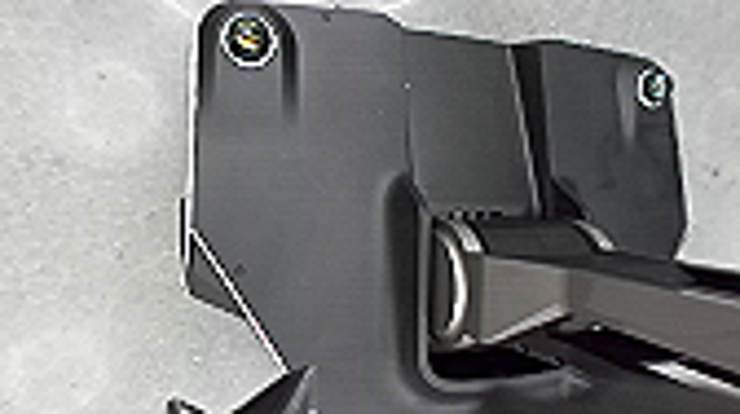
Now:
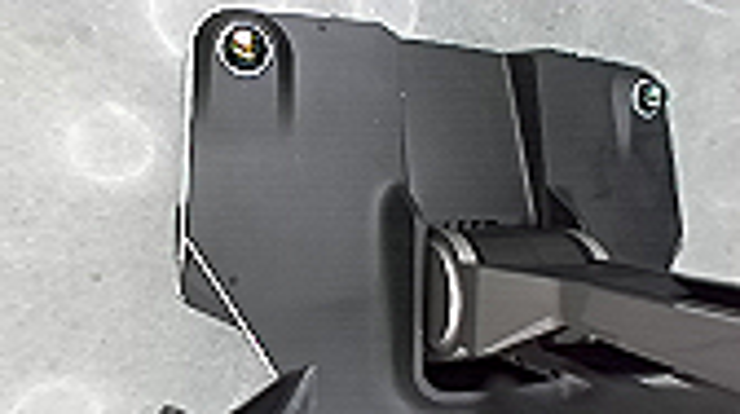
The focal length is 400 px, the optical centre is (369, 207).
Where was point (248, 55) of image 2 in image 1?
[253, 46]
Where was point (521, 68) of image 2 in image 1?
[526, 59]
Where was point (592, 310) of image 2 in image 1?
[599, 298]
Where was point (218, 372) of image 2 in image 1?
[223, 362]
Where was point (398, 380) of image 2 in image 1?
[403, 371]
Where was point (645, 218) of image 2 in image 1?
[649, 209]
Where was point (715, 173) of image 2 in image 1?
[720, 165]
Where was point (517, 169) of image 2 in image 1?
[521, 160]
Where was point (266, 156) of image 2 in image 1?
[271, 147]
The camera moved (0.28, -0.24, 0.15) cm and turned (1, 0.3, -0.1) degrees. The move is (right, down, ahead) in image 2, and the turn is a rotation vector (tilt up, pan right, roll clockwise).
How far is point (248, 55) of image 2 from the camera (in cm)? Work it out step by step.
Same point in image 1: (253, 46)
Lens distortion: small
With the camera's turn undone = (253, 46) rotated by (-1, -0.3, 0.1) degrees = (252, 54)
Disparity in x = 252 - 248 = 4 px, too small to triangulate
Estimated depth ~ 40.1 cm
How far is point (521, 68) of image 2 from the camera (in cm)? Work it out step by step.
Same point in image 1: (526, 59)
Lens distortion: small
With the camera's turn undone = (526, 59) rotated by (-1, -0.3, 0.1) degrees = (523, 67)
Disparity in x = 523 - 521 = 2 px, too small to triangulate
Estimated depth ~ 55.0 cm
